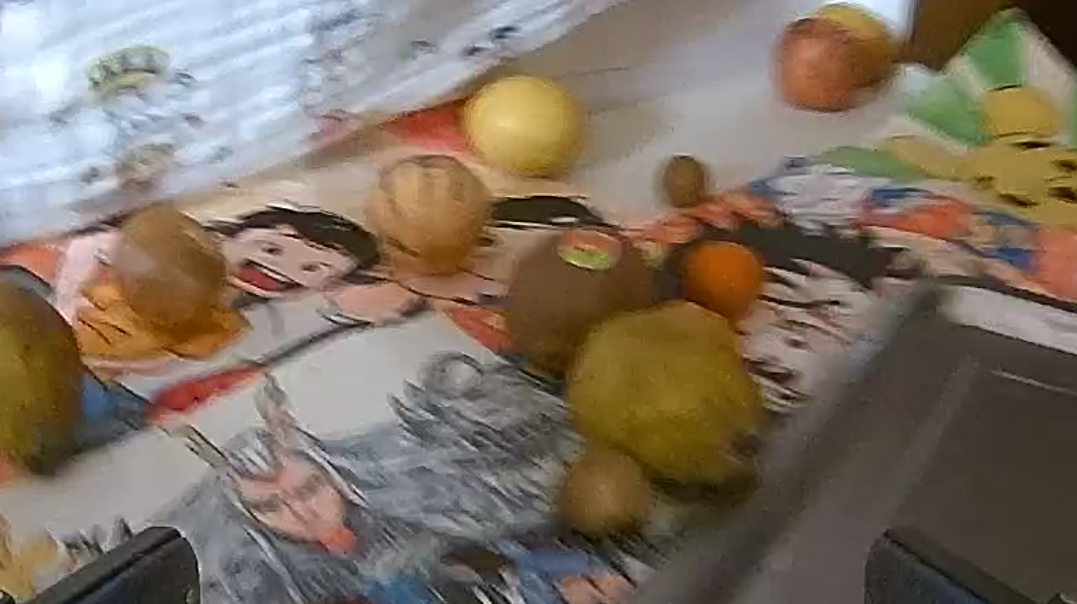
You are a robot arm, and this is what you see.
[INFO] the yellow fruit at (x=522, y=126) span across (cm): 6
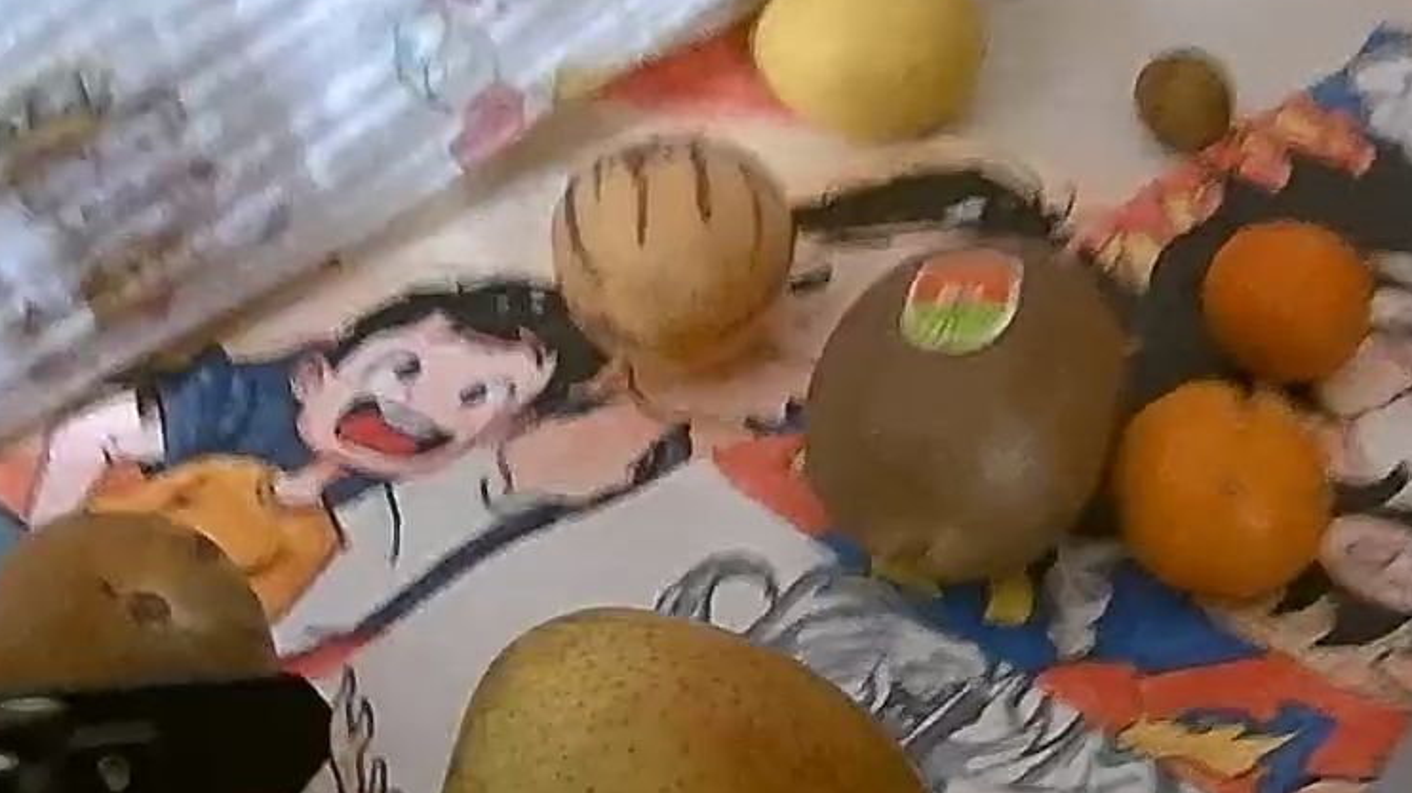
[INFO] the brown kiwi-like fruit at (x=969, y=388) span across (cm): 5
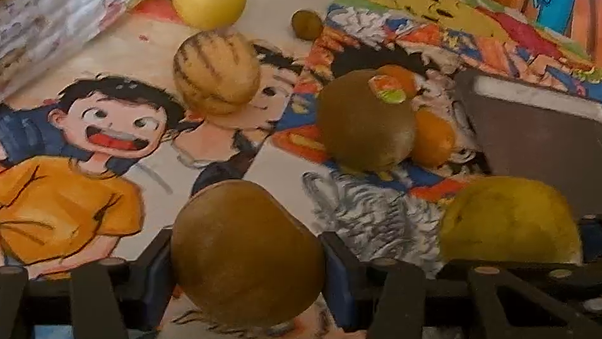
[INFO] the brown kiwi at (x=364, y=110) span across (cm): 5
